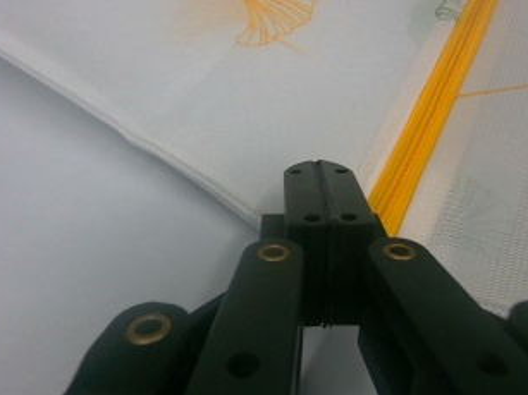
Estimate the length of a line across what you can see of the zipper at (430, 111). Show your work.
Real size ~ 1.2 cm
Opposite edges: (415, 105), (446, 119)
Size in pixels = sqrt((446 - 415)**2 + (119 - 105)**2) = 34 px
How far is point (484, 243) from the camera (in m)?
0.109
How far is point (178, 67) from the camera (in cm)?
13.3
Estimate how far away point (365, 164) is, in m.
0.118
